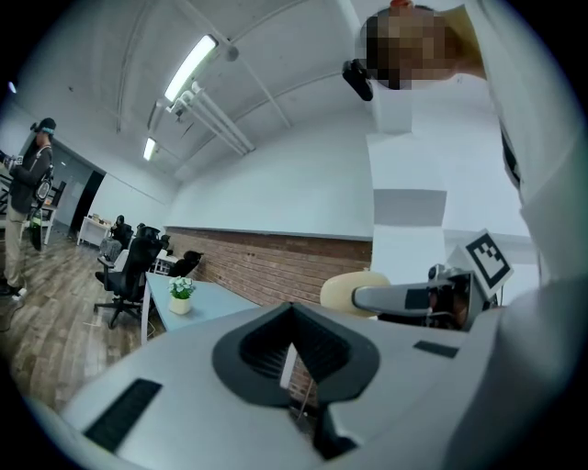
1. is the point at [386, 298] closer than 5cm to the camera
No.
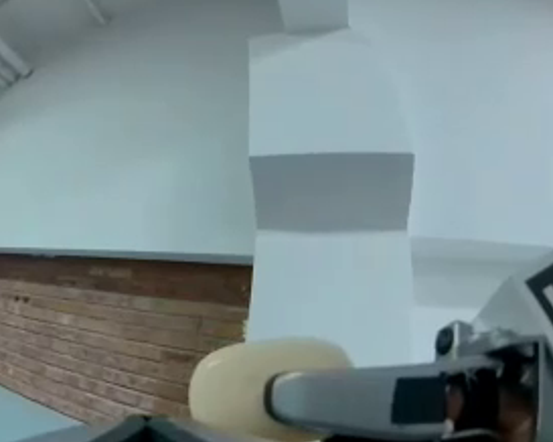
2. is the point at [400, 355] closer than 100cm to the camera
Yes.
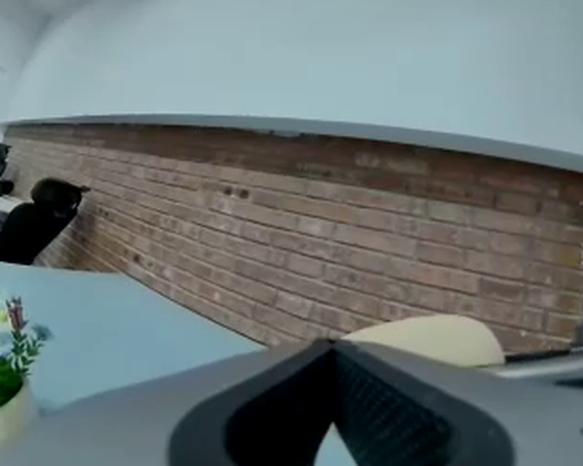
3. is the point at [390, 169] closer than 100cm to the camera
Yes.
